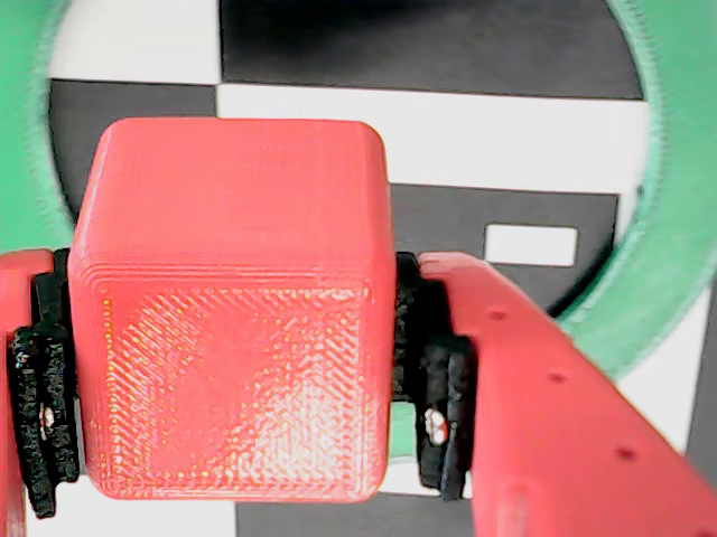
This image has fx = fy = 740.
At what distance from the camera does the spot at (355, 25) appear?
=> 0.10 metres
